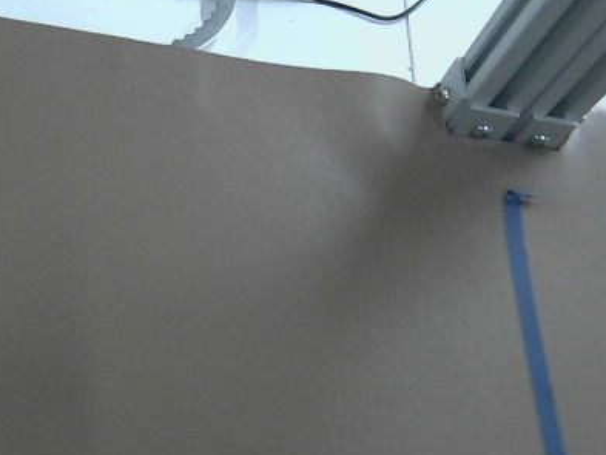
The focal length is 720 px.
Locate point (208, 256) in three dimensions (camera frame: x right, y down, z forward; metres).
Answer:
(-0.041, 0.013, 0.308)

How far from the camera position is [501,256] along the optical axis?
351mm

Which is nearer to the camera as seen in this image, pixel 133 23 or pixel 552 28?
pixel 552 28

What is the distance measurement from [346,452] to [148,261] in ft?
0.37

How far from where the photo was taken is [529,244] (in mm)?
359

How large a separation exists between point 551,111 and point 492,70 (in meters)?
0.05

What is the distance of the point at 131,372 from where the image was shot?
10.83 inches

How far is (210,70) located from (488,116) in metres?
0.14

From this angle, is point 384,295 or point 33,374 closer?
point 33,374

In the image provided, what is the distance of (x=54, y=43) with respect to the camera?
335 millimetres

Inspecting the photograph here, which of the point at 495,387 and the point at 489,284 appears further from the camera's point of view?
the point at 489,284

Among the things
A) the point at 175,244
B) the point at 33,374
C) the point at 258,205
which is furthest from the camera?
the point at 258,205

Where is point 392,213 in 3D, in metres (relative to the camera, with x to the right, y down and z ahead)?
(0.042, -0.006, 0.345)

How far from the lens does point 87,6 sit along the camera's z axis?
0.48m

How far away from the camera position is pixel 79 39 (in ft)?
1.12

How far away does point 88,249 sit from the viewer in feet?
0.96

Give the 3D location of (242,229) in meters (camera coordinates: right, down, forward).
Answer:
(-0.027, 0.001, 0.319)

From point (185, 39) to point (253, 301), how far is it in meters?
0.25

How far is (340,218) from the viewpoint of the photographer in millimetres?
335

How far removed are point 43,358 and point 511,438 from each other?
0.643ft

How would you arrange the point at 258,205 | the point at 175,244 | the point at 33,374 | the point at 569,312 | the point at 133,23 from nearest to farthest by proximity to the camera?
the point at 33,374 < the point at 175,244 < the point at 258,205 < the point at 569,312 < the point at 133,23

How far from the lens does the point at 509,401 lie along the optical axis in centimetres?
31.6

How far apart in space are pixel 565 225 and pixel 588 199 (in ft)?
0.08
